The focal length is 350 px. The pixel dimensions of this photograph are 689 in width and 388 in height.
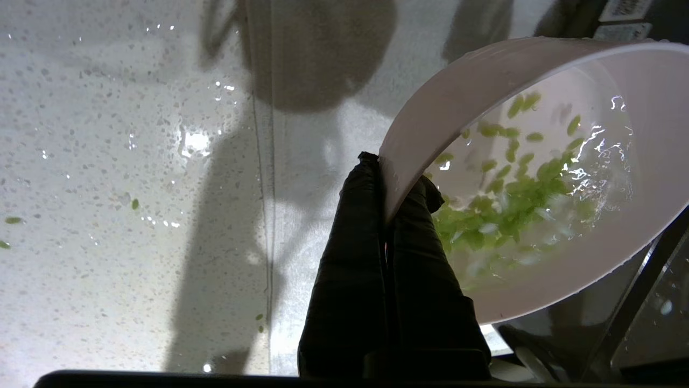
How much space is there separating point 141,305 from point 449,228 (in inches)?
10.72

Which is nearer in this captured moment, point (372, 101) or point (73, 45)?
point (73, 45)

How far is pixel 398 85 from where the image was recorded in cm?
28.5

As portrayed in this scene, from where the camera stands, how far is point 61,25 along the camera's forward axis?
8.18 inches

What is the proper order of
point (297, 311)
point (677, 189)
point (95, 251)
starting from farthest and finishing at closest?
point (297, 311) → point (95, 251) → point (677, 189)

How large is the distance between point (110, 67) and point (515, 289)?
0.272 meters

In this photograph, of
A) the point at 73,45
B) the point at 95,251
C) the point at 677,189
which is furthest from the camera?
the point at 95,251

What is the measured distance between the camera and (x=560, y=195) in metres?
0.158

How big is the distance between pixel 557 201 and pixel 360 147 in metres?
0.170

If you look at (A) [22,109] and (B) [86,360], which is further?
(B) [86,360]

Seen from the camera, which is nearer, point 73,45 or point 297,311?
point 73,45

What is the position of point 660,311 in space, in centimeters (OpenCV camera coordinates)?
(19.0, 6.7, 20.8)

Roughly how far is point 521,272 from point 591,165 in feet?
0.187

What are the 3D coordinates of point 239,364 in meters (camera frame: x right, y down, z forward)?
(-0.109, 0.171, 0.363)

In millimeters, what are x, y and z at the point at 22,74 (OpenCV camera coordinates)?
(-195, -76, 212)

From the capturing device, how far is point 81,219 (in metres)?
0.256

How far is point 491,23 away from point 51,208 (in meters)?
0.363

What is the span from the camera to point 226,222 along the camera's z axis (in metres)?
0.293

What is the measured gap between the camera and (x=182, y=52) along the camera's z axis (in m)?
0.232

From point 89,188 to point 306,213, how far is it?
0.532 feet

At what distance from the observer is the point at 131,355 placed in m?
0.318

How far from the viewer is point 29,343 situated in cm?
28.2

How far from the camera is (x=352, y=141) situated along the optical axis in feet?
0.968
